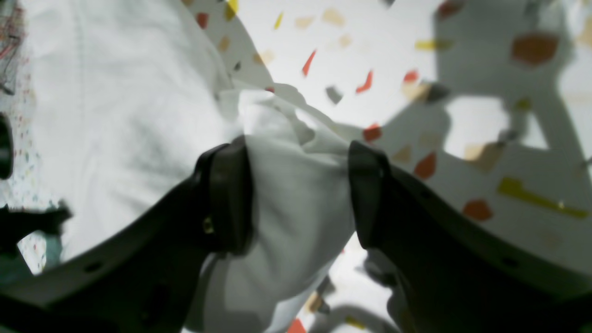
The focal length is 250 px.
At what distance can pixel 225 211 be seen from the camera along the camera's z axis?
8.1cm

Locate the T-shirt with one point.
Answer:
(115,116)
